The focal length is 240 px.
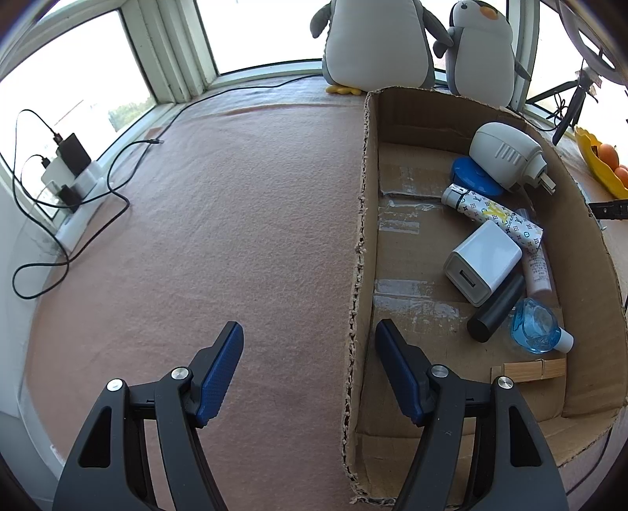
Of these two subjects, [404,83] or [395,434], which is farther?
[404,83]

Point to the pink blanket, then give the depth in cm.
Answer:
(235, 219), 18.2 cm

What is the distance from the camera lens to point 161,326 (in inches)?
5.60

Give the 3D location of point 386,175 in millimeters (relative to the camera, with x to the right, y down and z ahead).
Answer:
(62, -70, 177)

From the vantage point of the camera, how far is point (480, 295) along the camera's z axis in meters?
0.108

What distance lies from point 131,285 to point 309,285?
15.5 cm

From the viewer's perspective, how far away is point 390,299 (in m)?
0.130

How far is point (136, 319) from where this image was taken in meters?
0.147

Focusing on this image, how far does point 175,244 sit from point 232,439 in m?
0.154

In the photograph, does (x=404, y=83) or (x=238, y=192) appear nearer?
(x=238, y=192)

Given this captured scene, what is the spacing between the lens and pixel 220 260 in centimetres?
16.4

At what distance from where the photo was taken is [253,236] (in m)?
0.171

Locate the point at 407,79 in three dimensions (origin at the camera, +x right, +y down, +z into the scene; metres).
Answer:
(0.144, -0.268, 0.254)

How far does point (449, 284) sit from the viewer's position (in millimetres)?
127

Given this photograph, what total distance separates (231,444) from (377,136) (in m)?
0.262

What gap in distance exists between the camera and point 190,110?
0.361 meters

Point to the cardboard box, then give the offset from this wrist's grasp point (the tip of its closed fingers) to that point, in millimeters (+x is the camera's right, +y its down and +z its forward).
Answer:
(362, 244), offset (19, -41, -48)

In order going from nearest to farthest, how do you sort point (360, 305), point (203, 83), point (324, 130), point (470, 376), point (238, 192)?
point (360, 305), point (470, 376), point (238, 192), point (324, 130), point (203, 83)

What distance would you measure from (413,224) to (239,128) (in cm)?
25.0
